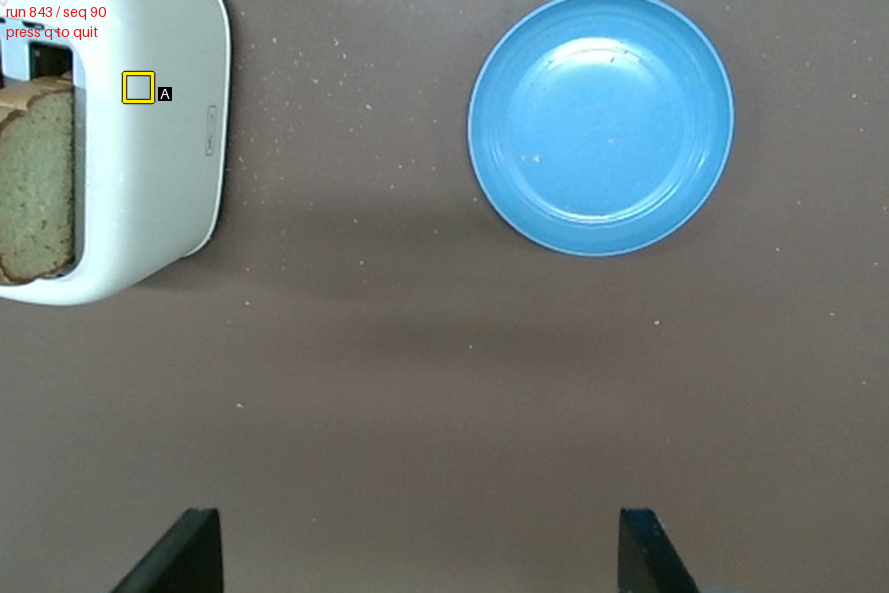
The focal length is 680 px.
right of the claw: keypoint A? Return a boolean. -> false
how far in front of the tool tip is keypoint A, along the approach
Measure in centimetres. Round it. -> about 24 cm
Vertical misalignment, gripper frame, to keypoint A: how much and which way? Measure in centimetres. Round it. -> up by 15 cm
